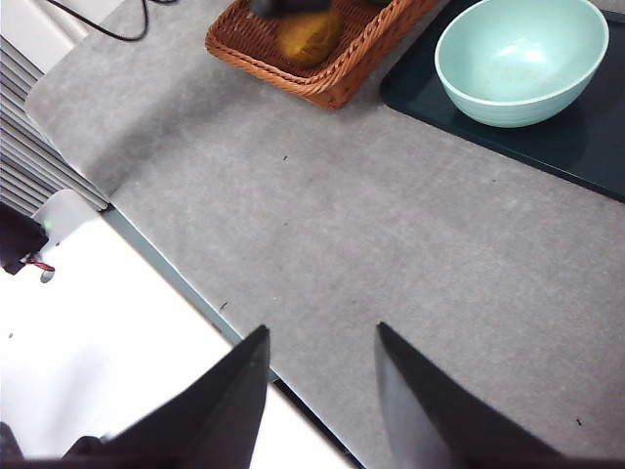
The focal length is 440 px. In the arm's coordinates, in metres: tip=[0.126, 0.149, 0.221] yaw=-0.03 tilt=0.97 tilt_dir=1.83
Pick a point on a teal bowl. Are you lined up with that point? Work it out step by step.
Teal bowl: pixel (515, 61)
Spot straight below the gripper: (437, 433)
Offset right in the picture ~ 0.106 m
Offset up in the picture ~ 0.290 m
Picture right, in the arm's axes = (cos(yaw), sin(yaw)) = (cos(-0.03), sin(-0.03)) = (1.000, -0.030)
Picture up, in the arm's axes = (-sin(yaw), cos(yaw)) = (0.030, 1.000)
Move = offset right * picture right + offset up * picture up = 0.106 * (1.000, -0.030) + 0.290 * (0.030, 1.000) = (0.115, 0.287) m
Target = tip + move = (0.126, 0.149) + (0.115, 0.287) = (0.241, 0.436) m
Distance to move = sqrt(0.115**2 + 0.287**2) = 0.309 m
Lined up (within 0.02 m)? 0.309 >= 0.02, so no
